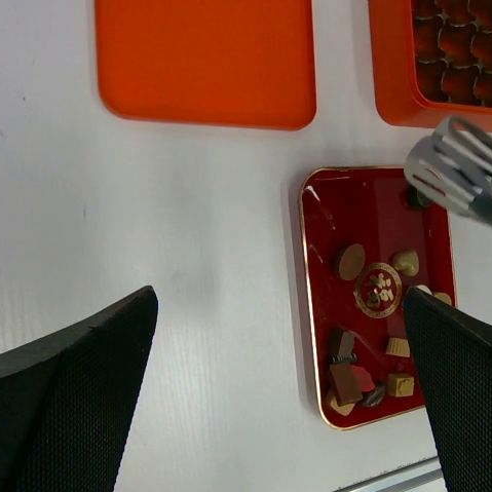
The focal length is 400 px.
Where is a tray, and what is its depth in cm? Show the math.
Location: (352, 204)
Endpoints: (369, 168), (393, 414)
Size in the image = √((393 - 369)² + (414 - 168)²) = 247 px
Physical size ≈ 23.9 cm
Depth = focal length · physical size / size in the image = 400 · 23.9 / 247 = 38.7 cm
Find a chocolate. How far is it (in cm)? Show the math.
Location: (373, 398)
Endpoints: (364, 406), (384, 385)
Size in the image = √((384 - 364)² + (406 - 385)²) = 29 px
Physical size ≈ 2.7 cm
Depth = focal length · physical size / size in the image = 400 · 2.7 / 29 = 37.2 cm
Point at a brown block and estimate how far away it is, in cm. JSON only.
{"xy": [401, 382], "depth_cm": 39.2}
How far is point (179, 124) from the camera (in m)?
0.335
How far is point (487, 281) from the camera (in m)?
0.459
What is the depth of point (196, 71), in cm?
34.0
